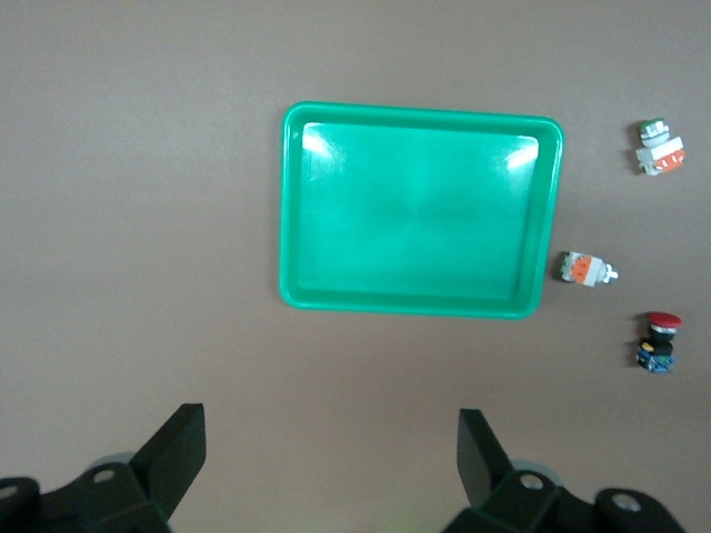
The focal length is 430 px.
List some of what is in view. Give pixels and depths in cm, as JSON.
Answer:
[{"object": "green tray", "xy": [417, 211], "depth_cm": 55.4}]

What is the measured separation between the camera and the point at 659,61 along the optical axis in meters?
0.518

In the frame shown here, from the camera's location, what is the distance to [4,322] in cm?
57.6

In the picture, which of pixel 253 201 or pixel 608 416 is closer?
pixel 253 201

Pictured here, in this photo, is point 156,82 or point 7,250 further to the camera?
point 7,250

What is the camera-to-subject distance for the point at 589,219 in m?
0.563

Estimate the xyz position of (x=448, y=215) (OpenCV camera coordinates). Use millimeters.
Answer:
(115, -71, 556)

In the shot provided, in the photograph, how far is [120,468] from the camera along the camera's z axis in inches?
4.32

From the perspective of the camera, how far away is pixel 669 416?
25.08 inches

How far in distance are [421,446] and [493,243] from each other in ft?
1.043

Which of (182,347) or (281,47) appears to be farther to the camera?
(182,347)

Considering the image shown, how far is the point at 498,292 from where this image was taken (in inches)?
22.94

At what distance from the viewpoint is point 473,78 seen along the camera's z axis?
20.36 inches

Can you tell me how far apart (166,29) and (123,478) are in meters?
0.539

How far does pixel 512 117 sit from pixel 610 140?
5.46 inches

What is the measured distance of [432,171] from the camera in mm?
542

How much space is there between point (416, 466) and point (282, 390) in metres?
0.235

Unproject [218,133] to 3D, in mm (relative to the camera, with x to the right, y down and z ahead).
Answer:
(-173, -169, 526)
